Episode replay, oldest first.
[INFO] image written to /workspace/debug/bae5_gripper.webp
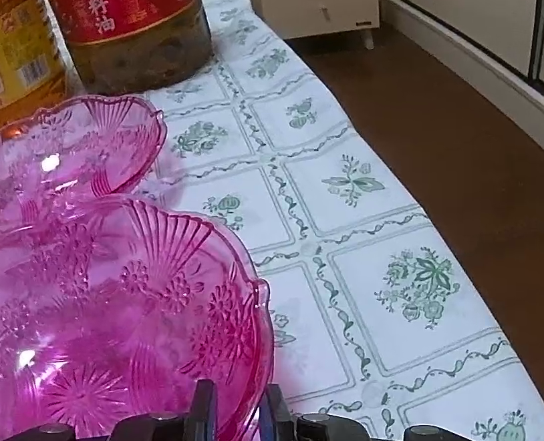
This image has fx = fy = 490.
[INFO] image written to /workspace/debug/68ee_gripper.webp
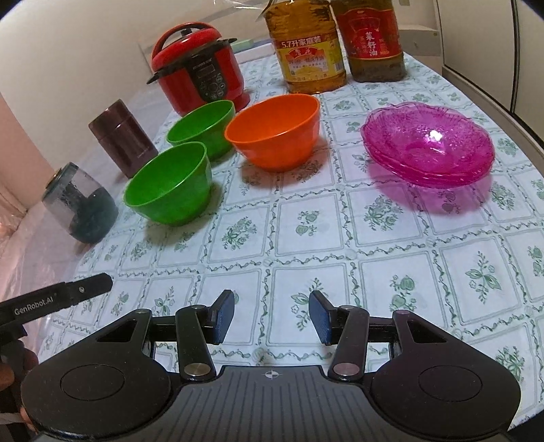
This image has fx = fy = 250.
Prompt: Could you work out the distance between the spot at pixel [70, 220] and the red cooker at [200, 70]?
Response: The 3D distance between the spot at pixel [70, 220] and the red cooker at [200, 70] comes to 43 centimetres.

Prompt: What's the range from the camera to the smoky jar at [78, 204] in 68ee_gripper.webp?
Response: Along the camera's viewing axis, the smoky jar at [78, 204] in 68ee_gripper.webp is 38 centimetres out.

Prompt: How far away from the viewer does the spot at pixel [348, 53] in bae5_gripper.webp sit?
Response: The spot at pixel [348, 53] in bae5_gripper.webp is at a depth of 167 centimetres.

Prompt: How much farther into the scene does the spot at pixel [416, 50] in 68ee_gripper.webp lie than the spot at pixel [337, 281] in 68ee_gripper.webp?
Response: The difference in camera distance, the spot at pixel [416, 50] in 68ee_gripper.webp minus the spot at pixel [337, 281] in 68ee_gripper.webp, is 88 centimetres.

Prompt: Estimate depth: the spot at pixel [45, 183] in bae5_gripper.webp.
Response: Looking through the camera, the spot at pixel [45, 183] in bae5_gripper.webp is about 38 centimetres away.

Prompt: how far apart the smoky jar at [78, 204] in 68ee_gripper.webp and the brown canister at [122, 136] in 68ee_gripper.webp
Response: As the crow flies, the smoky jar at [78, 204] in 68ee_gripper.webp to the brown canister at [122, 136] in 68ee_gripper.webp is 22 centimetres.

